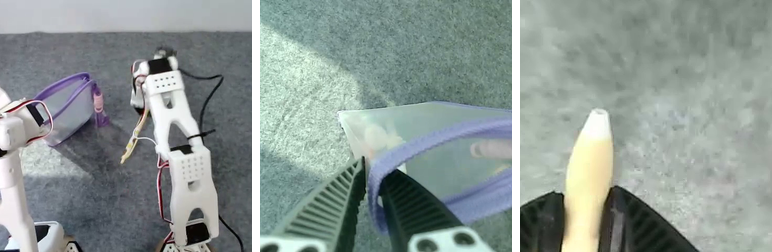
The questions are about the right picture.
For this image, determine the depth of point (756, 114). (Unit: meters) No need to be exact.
Depth: 0.17 m.
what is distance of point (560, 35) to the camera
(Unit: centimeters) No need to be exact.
15 cm or so.
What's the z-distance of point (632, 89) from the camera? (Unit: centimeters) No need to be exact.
16 cm or so.
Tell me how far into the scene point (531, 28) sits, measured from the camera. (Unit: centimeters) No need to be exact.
It's roughly 15 cm from the lens.
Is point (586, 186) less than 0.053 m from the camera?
no
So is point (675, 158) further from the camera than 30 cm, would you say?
no
